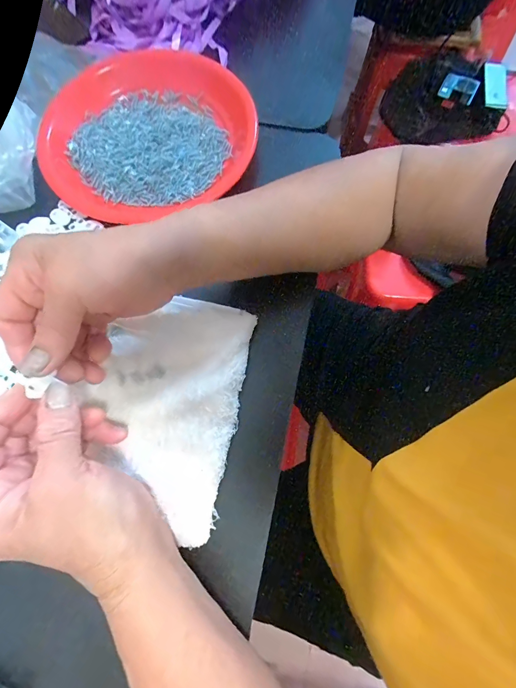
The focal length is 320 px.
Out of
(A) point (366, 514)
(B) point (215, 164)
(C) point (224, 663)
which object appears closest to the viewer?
(C) point (224, 663)

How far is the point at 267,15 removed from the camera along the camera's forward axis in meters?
0.470

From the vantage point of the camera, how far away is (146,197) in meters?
0.343

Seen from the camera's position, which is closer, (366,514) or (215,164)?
(366,514)

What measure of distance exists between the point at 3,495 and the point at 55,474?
2.7 cm

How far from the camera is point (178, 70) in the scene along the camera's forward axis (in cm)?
37.7

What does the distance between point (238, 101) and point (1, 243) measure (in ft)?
0.948

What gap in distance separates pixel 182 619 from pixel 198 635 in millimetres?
13

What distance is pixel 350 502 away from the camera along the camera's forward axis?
27.5cm

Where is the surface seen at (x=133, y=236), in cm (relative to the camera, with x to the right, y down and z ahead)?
(-8.0, -6.9, 20.9)

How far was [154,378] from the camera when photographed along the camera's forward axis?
27.6cm

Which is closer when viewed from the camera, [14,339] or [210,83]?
[14,339]

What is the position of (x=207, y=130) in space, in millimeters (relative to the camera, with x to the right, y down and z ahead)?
(-57, -238, 362)

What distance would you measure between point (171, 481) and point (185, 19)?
52.5 centimetres

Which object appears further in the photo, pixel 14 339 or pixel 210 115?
pixel 210 115

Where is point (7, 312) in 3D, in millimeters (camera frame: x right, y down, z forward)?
(-157, -20, 204)

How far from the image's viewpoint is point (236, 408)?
273 mm

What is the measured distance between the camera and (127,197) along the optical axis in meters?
0.343

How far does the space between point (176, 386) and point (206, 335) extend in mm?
52

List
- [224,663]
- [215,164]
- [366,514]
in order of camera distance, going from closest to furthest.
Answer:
[224,663] → [366,514] → [215,164]

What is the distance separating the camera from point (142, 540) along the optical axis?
7.53 inches

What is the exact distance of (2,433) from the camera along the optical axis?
0.645 ft
